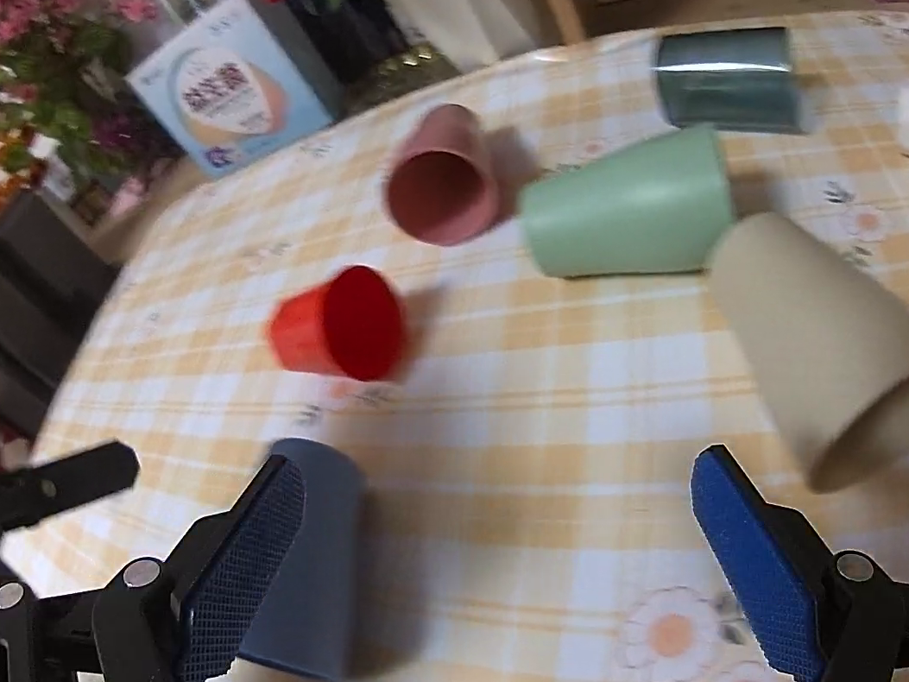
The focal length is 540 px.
To nest the green cup near x=647, y=209 onto the beige cup near x=854, y=381, which horizontal direction must the green cup near x=647, y=209 move as the camera sees it: right or left?
right
If you crop this photo a little at a time from the top edge, which of the red cup near x=345, y=326 or the green cup near x=647, y=209 gets cut off first?
the green cup
If I tell someone to run a cable straight from the camera to one object, which needs more cable, the green cup near x=647, y=209 or the beige cup near x=854, y=381?
the green cup
Would the green cup near x=647, y=209 lead if the pink cup near x=441, y=186 and the green cup near x=647, y=209 got reeled in toward the camera together?
yes
Reading the photo row by row from the top, which of the pink cup near x=441, y=186 or the beige cup near x=854, y=381 would you reach first?
the pink cup
If you average the pixel positions of the green cup near x=647, y=209 and the pink cup near x=441, y=186, is the result to the left or right of the green cup near x=647, y=209?
left
